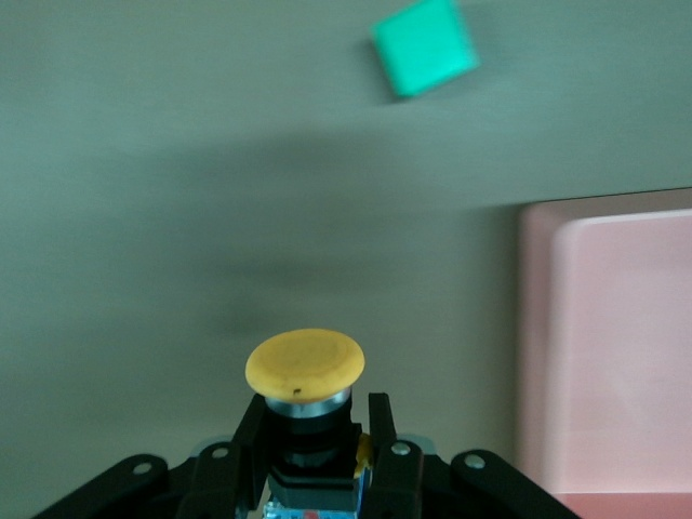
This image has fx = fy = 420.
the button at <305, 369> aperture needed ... 40 mm
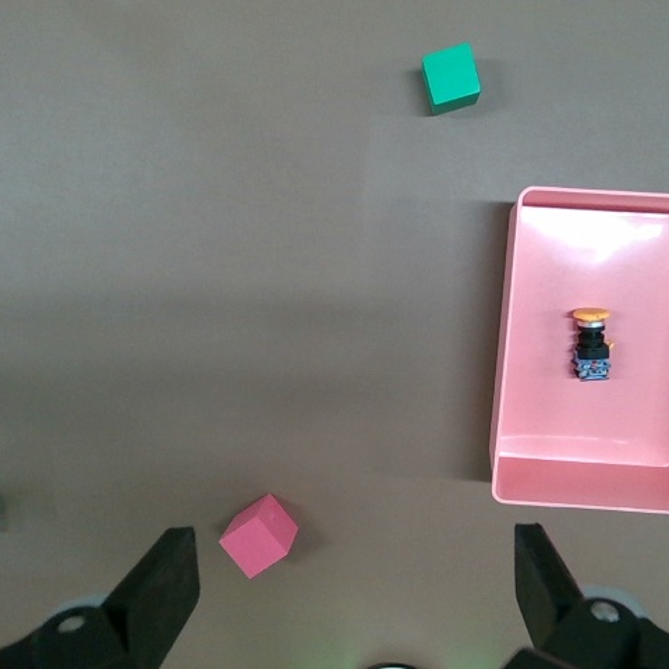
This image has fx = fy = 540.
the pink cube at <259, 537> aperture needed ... 80 mm
